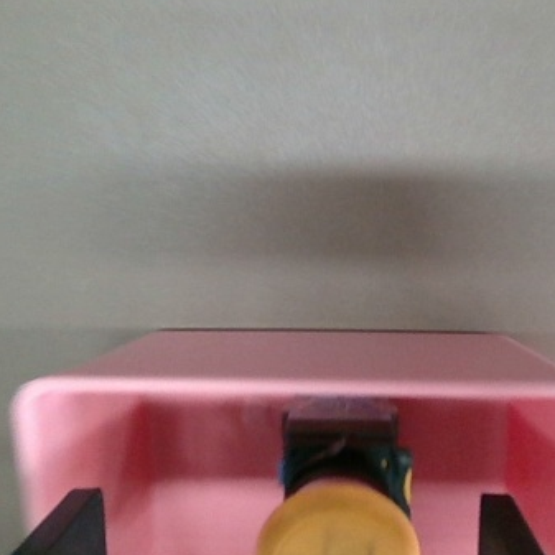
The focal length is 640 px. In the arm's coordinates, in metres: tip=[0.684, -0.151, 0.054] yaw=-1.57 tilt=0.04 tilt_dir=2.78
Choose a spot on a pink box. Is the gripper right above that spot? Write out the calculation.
Pink box: at (165, 422)
Going straight down, the gripper lands at: (298, 509)
Gap right in the picture ≈ -0.051 m
Gap up in the picture ≈ 0.000 m
Picture right, in the arm's axes = (cos(yaw), sin(yaw)) = (cos(-1.57), sin(-1.57)) = (0.001, -1.000)
Picture up, in the arm's axes = (-sin(yaw), cos(yaw)) = (1.000, 0.001)
Move = gap right × picture right + gap up × picture up = -0.051 × (0.001, -1.000) + 0.000 × (1.000, 0.001) = (0.000, 0.051) m
Goal = tip + move = (0.684, -0.151) + (0.000, 0.051) = (0.684, -0.100) m
Length of the move = √(0.000² + 0.051²) = 0.051 m
Lined up (within 0.02 m)? 0.051 ≥ 0.02, so no
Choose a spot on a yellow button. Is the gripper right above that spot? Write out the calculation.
Yellow button: at (338, 554)
Going straight down, the gripper lands at: (298, 509)
Gap right in the picture ≈ 0.011 m
Gap up in the picture ≈ 0.001 m
Picture right, in the arm's axes = (cos(yaw), sin(yaw)) = (cos(-1.57), sin(-1.57)) = (0.001, -1.000)
Picture up, in the arm's axes = (-sin(yaw), cos(yaw)) = (1.000, 0.001)
Move = gap right × picture right + gap up × picture up = 0.011 × (0.001, -1.000) + 0.001 × (1.000, 0.001) = (0.001, -0.011) m
Goal = tip + move = (0.684, -0.151) + (0.001, -0.011) = (0.685, -0.162) m
Length of the move = √(0.001² + (-0.011)²) = 0.011 m
Lined up (within 0.02 m)? 0.011 < 0.02, so yes
